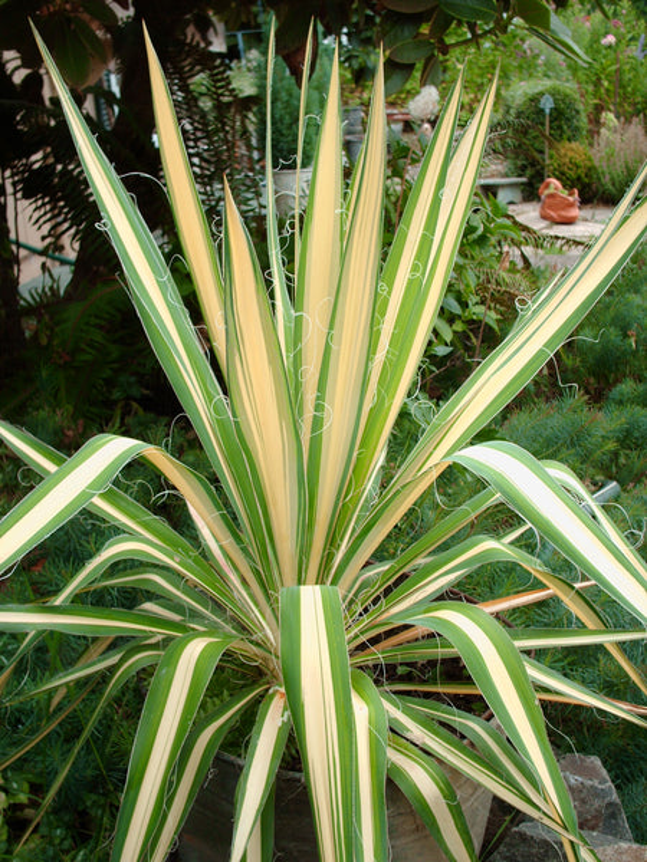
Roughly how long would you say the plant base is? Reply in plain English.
10.7 inches end to end.
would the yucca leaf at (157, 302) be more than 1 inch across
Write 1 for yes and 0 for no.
1
